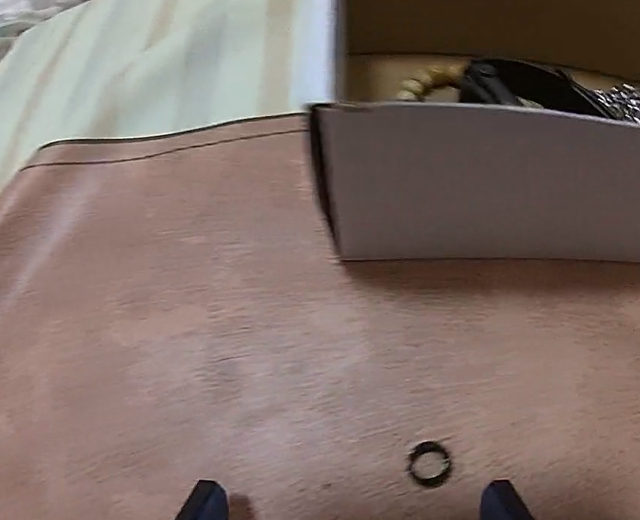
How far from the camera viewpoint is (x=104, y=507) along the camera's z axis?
0.123 metres

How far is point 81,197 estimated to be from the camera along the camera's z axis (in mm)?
182

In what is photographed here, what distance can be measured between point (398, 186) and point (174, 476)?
0.108 metres

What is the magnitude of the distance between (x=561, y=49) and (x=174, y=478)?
248 mm

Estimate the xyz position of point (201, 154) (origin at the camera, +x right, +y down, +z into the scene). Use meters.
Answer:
(-0.050, -0.046, 0.188)

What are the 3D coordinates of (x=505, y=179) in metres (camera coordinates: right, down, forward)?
(0.047, -0.023, 0.113)

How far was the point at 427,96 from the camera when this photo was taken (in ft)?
0.623

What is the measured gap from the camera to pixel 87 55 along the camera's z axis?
0.253 m

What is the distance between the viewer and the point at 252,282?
0.156 m

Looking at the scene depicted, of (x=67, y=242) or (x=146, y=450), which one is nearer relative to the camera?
(x=146, y=450)

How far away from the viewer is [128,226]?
0.174 metres

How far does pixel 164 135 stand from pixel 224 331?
10.2 cm

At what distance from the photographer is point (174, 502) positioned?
12.2 cm

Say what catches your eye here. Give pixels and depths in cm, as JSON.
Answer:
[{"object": "box", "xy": [537, 187], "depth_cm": 11.4}]

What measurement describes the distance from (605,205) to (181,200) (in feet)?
0.491

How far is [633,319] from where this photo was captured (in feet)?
0.443

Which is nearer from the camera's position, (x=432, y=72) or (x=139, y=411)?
(x=139, y=411)

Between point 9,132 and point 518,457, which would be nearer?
point 518,457
